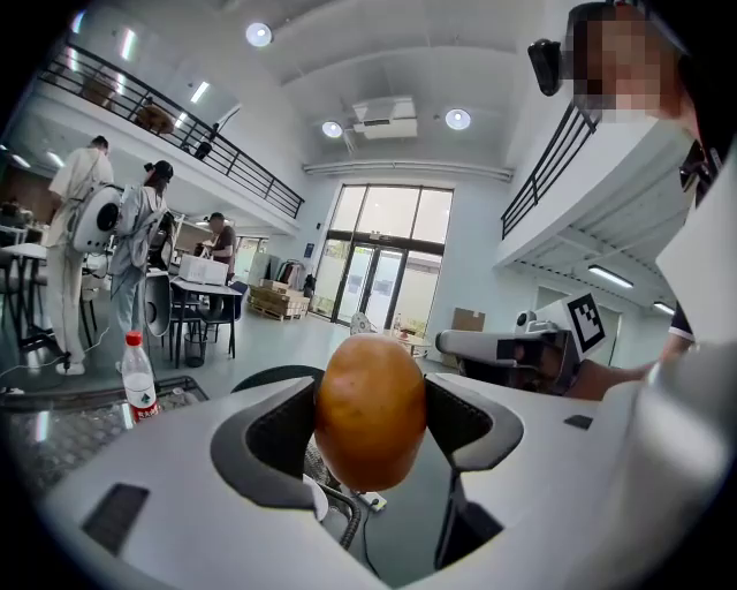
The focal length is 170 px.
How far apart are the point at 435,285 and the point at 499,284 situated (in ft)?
4.692

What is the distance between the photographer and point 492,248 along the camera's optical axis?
341.1 centimetres

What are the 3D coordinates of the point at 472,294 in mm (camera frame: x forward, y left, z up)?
(3479, -2251, -16)

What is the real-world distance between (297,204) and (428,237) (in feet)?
13.624

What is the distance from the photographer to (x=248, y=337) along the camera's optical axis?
2.175m

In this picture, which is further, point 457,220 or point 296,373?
point 457,220

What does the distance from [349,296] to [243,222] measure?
4.501 metres

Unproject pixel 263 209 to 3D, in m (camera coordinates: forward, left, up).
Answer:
(3.746, 2.675, 2.133)

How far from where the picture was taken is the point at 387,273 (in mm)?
4342

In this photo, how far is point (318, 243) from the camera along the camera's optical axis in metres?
4.749

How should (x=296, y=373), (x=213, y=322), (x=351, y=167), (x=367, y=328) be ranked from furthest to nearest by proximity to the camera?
(x=351, y=167) > (x=367, y=328) > (x=213, y=322) > (x=296, y=373)

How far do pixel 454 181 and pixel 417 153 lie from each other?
123.7 centimetres

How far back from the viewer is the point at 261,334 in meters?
2.430

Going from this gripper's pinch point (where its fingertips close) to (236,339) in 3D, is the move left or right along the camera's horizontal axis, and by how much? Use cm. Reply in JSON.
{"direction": "left", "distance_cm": 178.3}

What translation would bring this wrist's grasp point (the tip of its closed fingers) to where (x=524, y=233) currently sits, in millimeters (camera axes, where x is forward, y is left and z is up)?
(1922, -2321, 962)

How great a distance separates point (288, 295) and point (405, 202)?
12.579 ft

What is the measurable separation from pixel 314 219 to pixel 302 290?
7.248ft

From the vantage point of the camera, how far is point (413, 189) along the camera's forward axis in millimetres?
4372

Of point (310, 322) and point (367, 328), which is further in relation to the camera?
point (310, 322)

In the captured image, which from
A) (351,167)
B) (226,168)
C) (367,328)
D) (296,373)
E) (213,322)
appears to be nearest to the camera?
(296,373)

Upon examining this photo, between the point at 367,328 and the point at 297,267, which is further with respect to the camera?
the point at 297,267

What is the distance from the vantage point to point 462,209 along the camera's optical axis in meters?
3.702

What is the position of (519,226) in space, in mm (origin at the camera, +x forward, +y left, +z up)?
(2229, -2465, 1104)

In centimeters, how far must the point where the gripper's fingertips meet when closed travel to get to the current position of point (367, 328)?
197.0

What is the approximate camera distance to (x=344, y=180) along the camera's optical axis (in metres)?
4.789

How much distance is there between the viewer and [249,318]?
2954 millimetres

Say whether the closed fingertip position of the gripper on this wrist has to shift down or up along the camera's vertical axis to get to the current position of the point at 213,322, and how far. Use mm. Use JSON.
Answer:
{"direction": "down", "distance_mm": 219}
